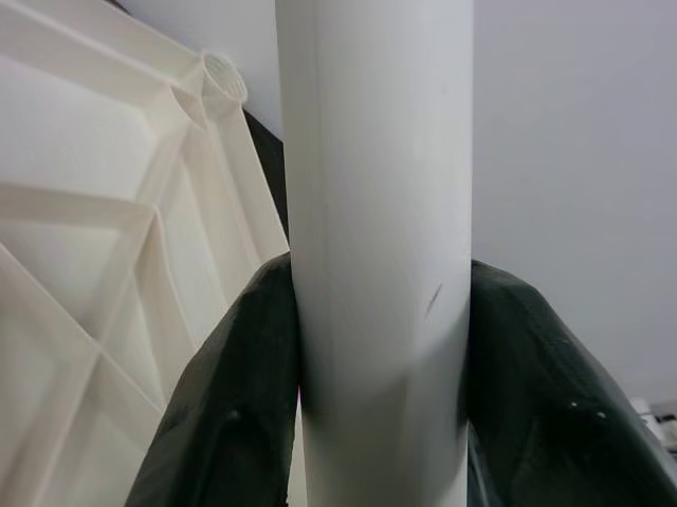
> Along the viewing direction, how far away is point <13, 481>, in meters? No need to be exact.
0.15 m
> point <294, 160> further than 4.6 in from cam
no
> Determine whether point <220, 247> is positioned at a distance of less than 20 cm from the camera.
no
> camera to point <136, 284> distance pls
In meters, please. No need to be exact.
0.23 m
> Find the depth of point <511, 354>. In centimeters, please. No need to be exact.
6 cm
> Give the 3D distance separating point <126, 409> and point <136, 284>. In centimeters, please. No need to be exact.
7 cm
